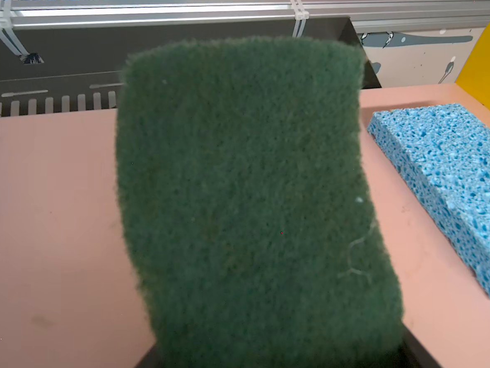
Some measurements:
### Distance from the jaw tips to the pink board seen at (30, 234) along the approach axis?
3.7 cm

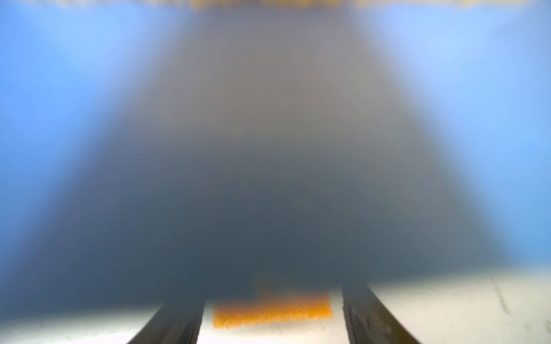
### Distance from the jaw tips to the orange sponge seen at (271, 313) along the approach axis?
1.5 cm

